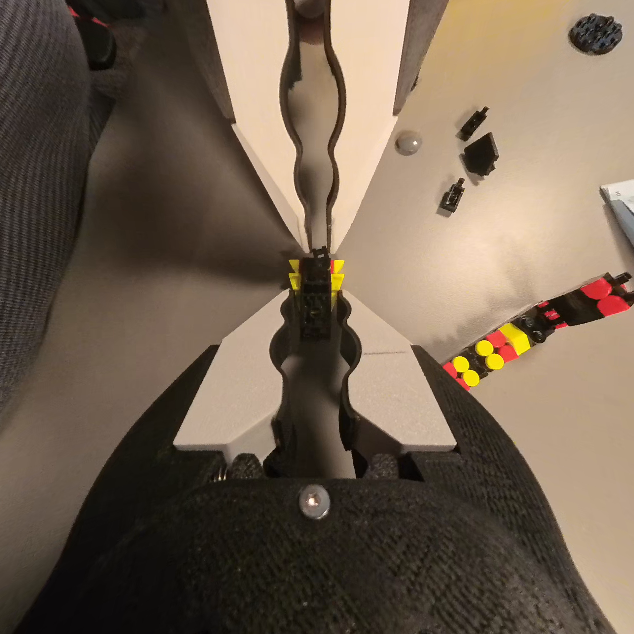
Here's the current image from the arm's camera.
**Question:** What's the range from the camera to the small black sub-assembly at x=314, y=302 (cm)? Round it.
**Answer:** 14

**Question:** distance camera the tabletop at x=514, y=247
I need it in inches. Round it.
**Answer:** 6

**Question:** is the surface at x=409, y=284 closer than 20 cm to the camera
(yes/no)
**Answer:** yes

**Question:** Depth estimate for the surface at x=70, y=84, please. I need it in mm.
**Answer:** 154

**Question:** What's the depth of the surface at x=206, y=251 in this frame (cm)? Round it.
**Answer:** 17

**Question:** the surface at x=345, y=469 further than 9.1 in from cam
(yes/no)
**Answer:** no

